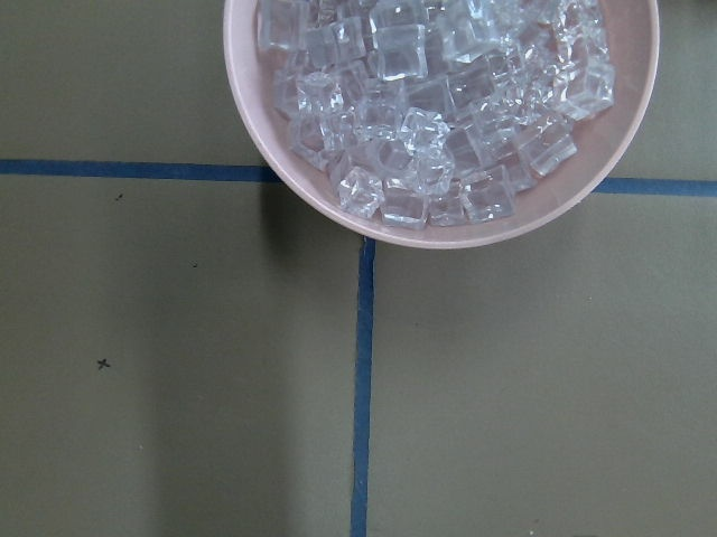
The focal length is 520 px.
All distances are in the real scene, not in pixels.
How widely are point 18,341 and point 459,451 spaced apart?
295mm

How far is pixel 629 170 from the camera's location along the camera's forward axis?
338 millimetres

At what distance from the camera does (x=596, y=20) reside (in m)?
0.269

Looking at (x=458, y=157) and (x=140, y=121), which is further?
(x=140, y=121)

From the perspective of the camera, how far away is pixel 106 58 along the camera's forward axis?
33.4 centimetres

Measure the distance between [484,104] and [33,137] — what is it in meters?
0.284

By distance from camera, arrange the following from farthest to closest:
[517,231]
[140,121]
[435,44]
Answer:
[140,121]
[435,44]
[517,231]

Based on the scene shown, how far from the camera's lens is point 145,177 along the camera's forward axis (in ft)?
1.097

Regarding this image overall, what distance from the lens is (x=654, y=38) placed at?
24.6 cm

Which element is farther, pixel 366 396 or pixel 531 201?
pixel 366 396

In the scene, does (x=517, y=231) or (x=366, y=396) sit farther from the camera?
(x=366, y=396)

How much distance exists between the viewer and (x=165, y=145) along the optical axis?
33.5 cm

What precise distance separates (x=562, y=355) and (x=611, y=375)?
34 mm

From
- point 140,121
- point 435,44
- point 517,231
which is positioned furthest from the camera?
point 140,121

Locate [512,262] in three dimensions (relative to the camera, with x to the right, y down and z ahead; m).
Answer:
(0.099, -0.003, 0.337)

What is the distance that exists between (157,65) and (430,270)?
0.221 m

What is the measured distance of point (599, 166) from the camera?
9.74 inches

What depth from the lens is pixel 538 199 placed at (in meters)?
0.269

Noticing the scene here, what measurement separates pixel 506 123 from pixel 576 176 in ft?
0.153

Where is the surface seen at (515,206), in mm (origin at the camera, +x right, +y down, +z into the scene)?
(83, -32, 276)

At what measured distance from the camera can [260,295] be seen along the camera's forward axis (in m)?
0.336

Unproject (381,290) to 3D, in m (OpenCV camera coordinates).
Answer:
(0.014, 0.015, 0.336)

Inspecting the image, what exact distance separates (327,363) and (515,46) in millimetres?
216
